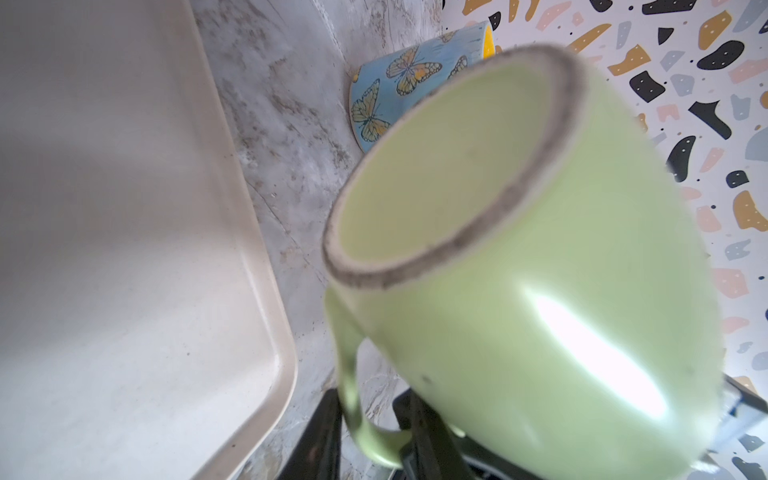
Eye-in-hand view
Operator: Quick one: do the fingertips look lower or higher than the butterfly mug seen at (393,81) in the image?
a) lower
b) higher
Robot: a
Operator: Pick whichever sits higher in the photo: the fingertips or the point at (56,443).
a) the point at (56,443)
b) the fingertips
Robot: b
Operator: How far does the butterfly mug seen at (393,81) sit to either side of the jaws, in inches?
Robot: right: 0.4 in
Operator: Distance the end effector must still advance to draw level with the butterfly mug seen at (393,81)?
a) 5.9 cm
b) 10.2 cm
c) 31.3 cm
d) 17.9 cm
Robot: d
